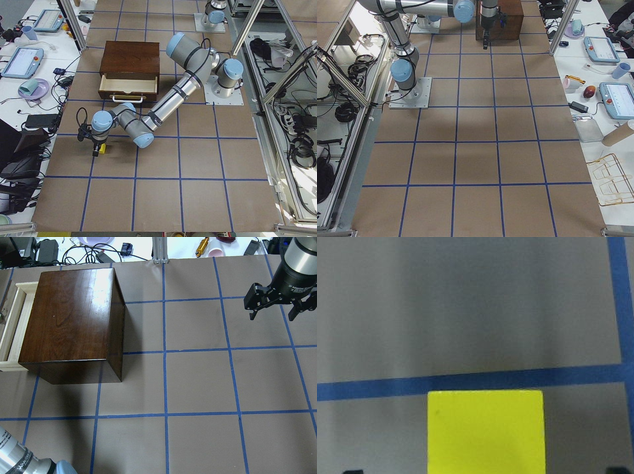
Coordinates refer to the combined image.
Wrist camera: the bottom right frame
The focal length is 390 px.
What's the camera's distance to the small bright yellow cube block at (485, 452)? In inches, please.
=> 7in
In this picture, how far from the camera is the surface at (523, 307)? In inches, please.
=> 9in
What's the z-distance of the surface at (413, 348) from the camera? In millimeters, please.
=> 223mm
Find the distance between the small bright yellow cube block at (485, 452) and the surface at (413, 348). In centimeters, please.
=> 8cm
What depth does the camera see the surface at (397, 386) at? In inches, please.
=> 9in
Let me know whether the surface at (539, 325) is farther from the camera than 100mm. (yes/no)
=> yes
